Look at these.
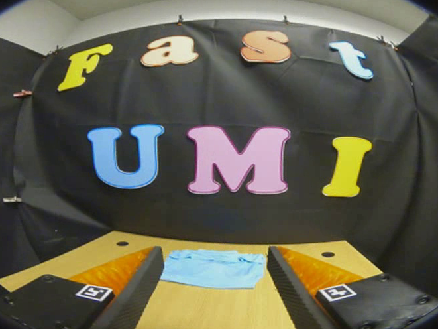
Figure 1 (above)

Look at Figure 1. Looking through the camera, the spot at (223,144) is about 71.1 centimetres away.
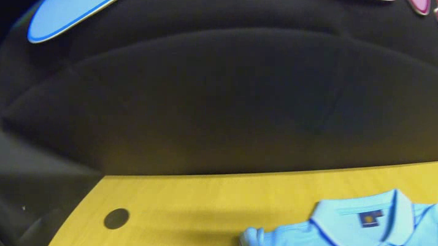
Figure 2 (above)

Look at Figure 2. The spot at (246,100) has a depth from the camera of 22.9 centimetres.
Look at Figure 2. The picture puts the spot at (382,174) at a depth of 25.9 centimetres.
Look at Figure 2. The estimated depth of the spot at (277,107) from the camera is 22.9 centimetres.
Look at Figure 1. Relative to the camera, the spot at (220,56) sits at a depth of 64.1 centimetres.
